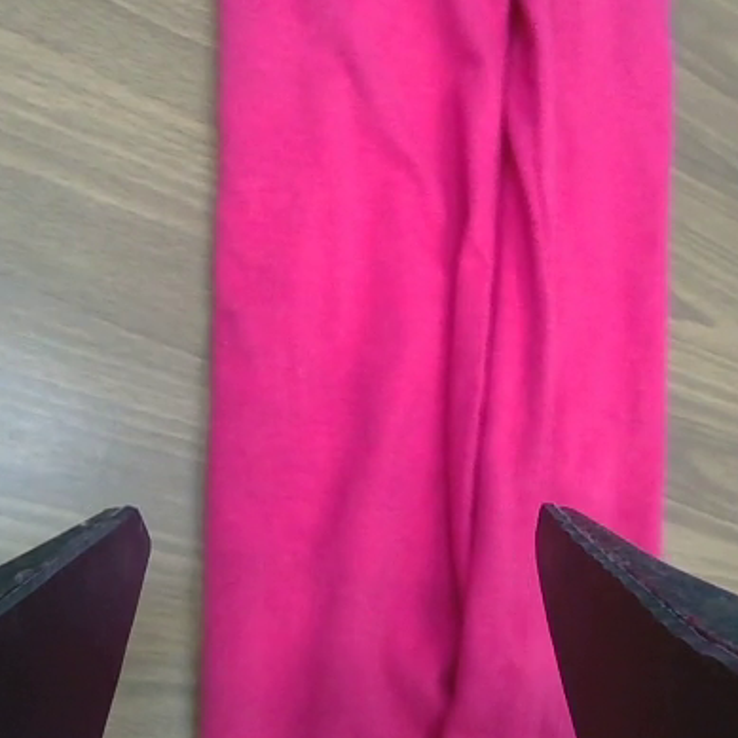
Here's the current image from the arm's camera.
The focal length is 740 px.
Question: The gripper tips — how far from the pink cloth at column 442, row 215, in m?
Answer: 0.16

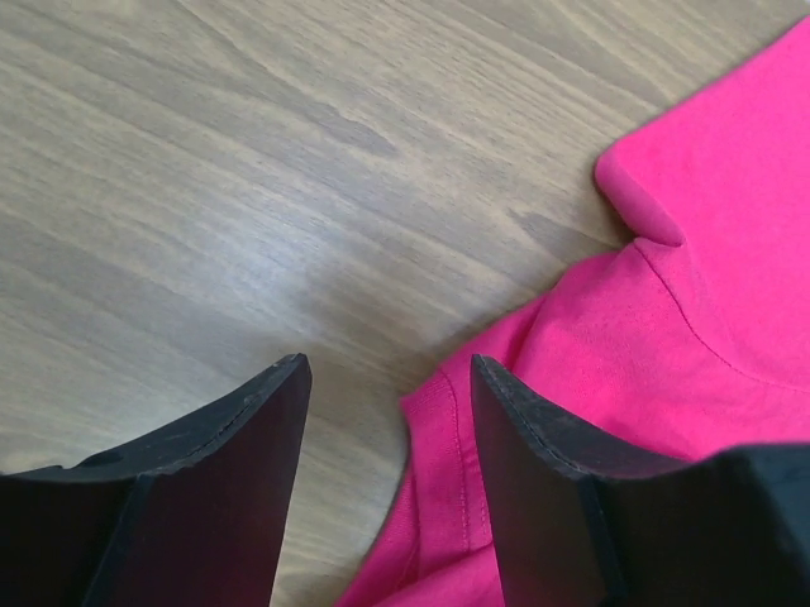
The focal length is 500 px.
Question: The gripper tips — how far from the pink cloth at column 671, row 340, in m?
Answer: 0.11

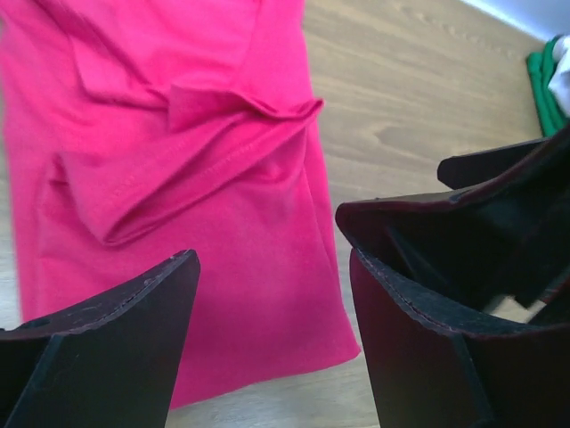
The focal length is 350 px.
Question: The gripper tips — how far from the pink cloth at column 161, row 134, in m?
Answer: 0.13

